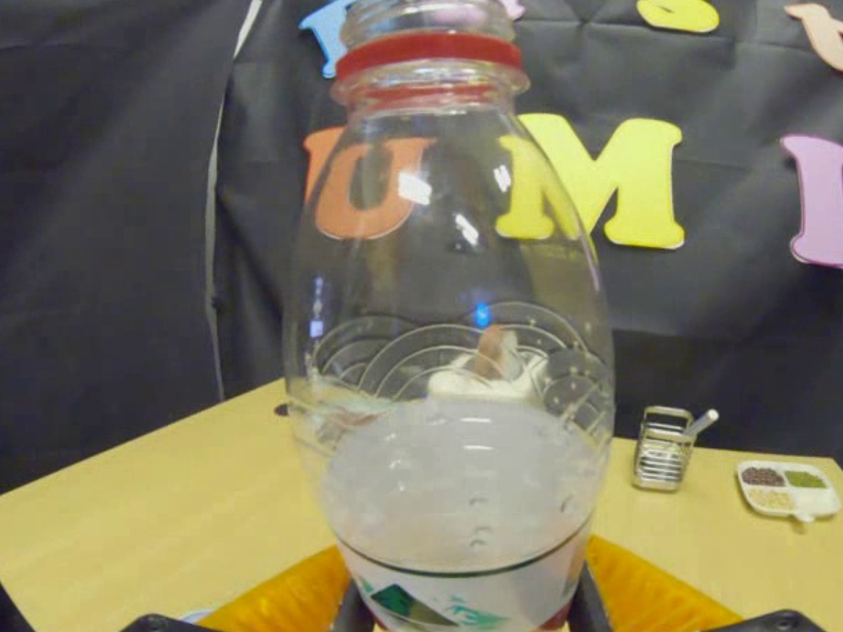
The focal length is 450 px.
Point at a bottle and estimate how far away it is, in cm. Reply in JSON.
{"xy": [446, 311], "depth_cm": 6.9}
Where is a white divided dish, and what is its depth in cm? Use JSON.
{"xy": [777, 501], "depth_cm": 47.1}
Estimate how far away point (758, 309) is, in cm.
69.4
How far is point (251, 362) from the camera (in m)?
1.155
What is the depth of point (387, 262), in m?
0.069
